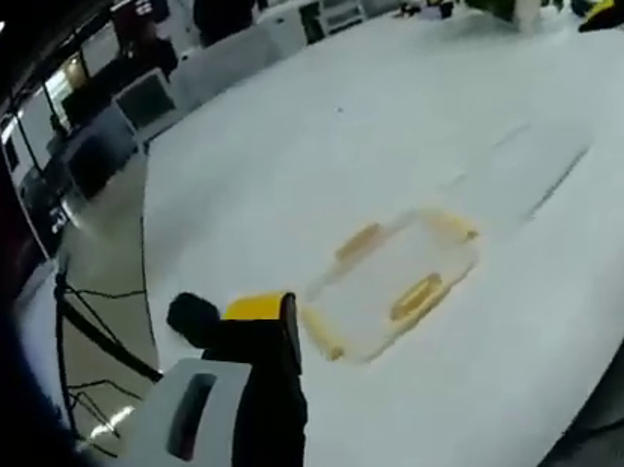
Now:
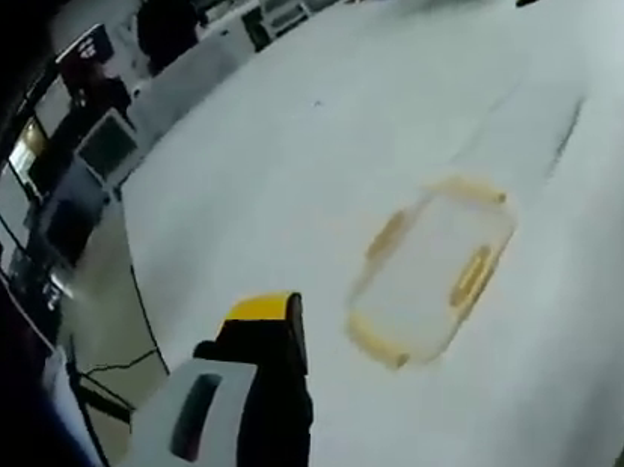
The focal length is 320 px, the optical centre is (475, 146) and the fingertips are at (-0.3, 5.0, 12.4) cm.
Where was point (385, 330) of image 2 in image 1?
[333, 324]
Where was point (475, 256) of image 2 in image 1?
[424, 281]
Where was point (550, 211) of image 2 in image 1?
[514, 256]
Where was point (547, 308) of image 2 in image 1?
[481, 344]
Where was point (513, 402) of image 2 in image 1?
[436, 413]
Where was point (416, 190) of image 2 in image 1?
[401, 211]
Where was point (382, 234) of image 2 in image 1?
[354, 239]
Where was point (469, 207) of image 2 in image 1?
[438, 238]
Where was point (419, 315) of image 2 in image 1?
[362, 319]
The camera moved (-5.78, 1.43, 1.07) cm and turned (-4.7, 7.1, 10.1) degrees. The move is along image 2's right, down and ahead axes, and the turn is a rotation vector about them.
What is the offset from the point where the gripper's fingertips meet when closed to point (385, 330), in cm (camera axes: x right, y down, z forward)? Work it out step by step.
Match in image 1: (333, 324)
Lens distortion: too large to triangulate
Depth ≈ 24.4 cm
Right of the camera ≈ -8.0 cm
Down from the camera ≈ 16.5 cm
Offset = (right, down, depth) - fingertips = (-8.0, 16.5, 24.4) - (-0.3, 5.0, 12.4) = (-7.7, 11.5, 12.0) cm
Between the fingers? no
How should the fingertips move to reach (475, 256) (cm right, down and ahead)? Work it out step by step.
Match in image 1: (424, 281)
Lens distortion: small
Without the rotation = (424, 281) rotated by (4.7, -7.1, -10.1) degrees = (407, 264)
Parallax in x = 407 - 475 = -68 px
Pixels from centre = 407 - 475 = -68 px
Depth = (focal length * move right - pixels from centre * move ahead) / parallax = (320 * (-5.78) - (-68) * 1.07) / (-68) = (-1849.6 - (-72.76)) / (-68) = -1776.84 / (-68) = 26.1 cm
Right of the camera ≈ 0.0 cm
Down from the camera ≈ 9.5 cm
Offset = (right, down, depth) - fingertips = (0.0, 9.5, 26.1) - (-0.3, 5.0, 12.4) = (0.3, 4.5, 13.7) cm
Between the fingers? no
